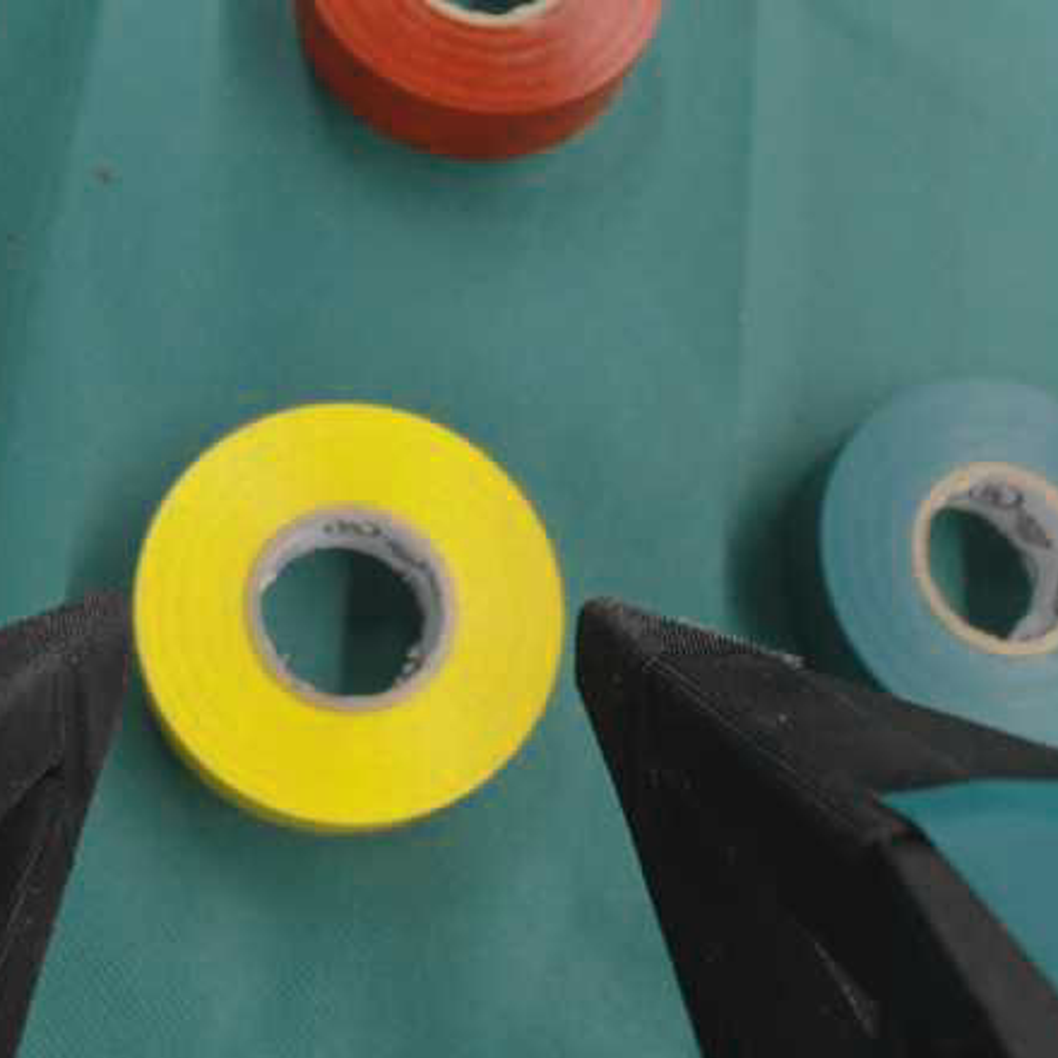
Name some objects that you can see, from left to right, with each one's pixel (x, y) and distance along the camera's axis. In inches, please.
yellow tape roll: [409, 491]; 10.5 in
red tape roll: [448, 78]; 11.5 in

